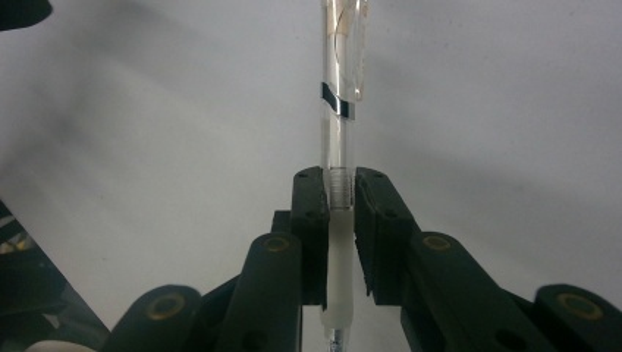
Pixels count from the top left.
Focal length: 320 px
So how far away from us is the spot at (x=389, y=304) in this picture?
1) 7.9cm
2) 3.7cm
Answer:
1) 7.9cm
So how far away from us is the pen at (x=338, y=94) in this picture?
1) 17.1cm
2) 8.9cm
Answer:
2) 8.9cm
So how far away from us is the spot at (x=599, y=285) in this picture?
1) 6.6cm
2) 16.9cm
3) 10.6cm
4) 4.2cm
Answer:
3) 10.6cm
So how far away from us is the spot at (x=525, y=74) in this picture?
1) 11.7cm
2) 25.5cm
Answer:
1) 11.7cm
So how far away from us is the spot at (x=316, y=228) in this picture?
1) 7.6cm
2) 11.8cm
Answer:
1) 7.6cm
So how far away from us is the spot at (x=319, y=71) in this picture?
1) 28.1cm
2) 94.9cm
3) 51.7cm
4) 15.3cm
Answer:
4) 15.3cm
